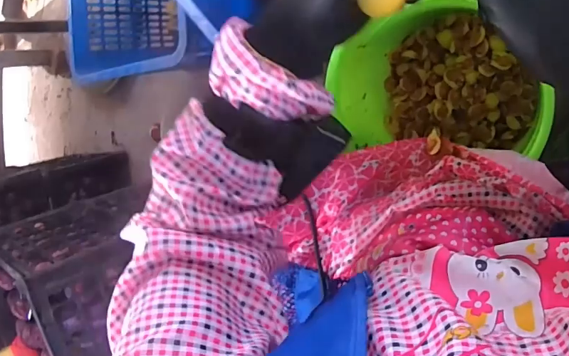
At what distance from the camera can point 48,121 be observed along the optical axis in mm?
1446

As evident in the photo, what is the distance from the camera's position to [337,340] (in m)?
0.24

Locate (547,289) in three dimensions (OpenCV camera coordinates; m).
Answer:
(0.177, 0.084, 0.257)

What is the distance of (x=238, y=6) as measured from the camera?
471mm

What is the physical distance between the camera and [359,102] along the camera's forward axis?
584mm

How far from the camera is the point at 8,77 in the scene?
165.9cm

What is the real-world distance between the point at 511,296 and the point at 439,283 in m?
0.05

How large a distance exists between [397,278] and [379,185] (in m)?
0.21

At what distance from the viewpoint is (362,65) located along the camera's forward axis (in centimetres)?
56.5

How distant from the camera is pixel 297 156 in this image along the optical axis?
34.6 cm

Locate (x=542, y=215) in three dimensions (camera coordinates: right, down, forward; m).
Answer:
(0.211, 0.037, 0.317)

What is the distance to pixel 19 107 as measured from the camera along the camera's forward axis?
1638 millimetres

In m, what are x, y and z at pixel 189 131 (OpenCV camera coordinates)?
(-0.072, -0.033, 0.323)

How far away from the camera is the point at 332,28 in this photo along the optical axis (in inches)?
11.46
